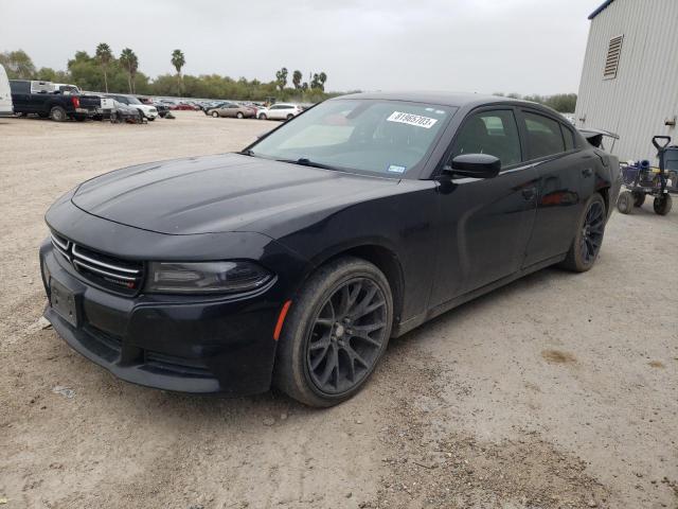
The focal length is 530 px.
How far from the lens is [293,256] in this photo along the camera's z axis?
228cm

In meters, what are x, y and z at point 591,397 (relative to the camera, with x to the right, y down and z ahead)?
(1.39, 0.78, 2.90)

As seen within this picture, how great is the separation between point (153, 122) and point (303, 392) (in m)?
29.8

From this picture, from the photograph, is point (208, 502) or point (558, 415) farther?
point (558, 415)

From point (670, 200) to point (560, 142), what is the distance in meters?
5.31

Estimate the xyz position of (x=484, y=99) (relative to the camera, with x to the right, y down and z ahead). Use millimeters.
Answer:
(1003, -1068, 3629)

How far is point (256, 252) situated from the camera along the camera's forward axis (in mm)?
2188

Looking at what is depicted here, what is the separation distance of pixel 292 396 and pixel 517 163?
2305mm

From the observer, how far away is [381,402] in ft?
8.99

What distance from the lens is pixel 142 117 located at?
27203mm

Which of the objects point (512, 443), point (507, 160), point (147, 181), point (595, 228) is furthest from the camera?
point (595, 228)

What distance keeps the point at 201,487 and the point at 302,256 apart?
1021mm

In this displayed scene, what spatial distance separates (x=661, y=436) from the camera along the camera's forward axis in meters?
2.57

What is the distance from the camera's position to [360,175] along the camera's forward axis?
3037 mm

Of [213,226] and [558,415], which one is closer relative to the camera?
[213,226]

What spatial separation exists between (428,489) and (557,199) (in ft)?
8.97

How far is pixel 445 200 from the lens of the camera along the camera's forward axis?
3012 millimetres

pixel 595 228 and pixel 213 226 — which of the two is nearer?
pixel 213 226

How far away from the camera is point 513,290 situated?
4496 millimetres

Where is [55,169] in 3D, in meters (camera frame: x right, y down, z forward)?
(-5.23, -1.57, 9.73)

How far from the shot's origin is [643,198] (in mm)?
8609

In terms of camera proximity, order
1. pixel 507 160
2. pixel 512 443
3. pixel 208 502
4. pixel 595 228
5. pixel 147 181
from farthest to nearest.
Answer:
1. pixel 595 228
2. pixel 507 160
3. pixel 147 181
4. pixel 512 443
5. pixel 208 502

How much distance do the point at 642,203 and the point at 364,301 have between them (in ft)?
25.8
